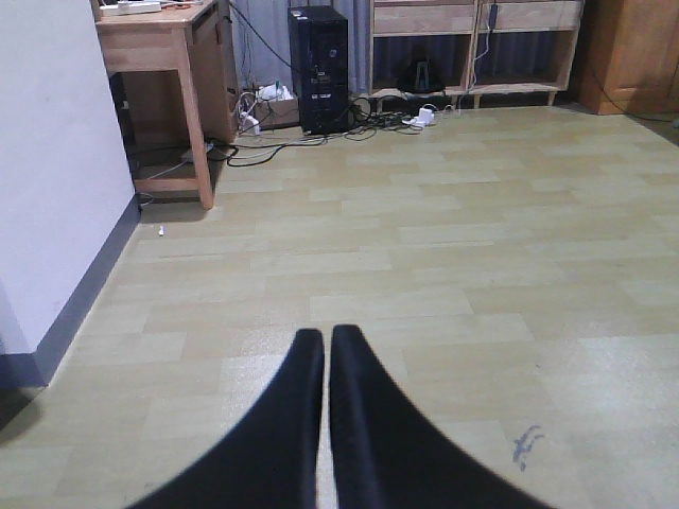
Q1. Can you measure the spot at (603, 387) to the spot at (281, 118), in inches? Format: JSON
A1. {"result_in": 84.7}

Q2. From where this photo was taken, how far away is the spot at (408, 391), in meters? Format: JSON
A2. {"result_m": 1.267}

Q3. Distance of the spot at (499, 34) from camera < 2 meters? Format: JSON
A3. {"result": false}

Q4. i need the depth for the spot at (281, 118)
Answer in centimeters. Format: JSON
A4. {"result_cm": 291.6}

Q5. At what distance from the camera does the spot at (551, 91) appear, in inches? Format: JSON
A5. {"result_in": 121.5}

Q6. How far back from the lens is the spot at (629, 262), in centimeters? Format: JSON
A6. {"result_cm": 170.3}

